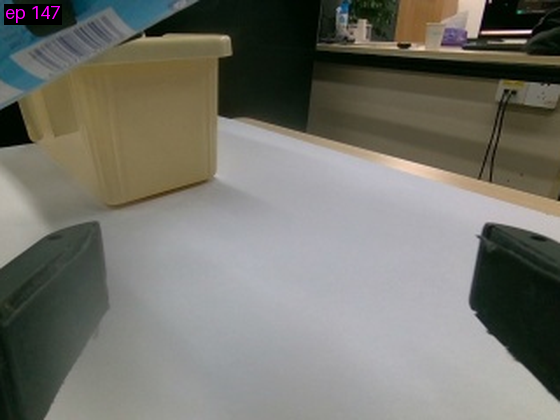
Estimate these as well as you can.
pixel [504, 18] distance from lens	1.55 m.
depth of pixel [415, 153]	1.69 m.
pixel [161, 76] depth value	0.34 m.
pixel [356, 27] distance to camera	2.14 m.
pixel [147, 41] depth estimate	0.31 m.
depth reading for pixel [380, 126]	1.78 m.
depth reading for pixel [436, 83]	1.53 m.
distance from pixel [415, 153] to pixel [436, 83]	0.30 m.
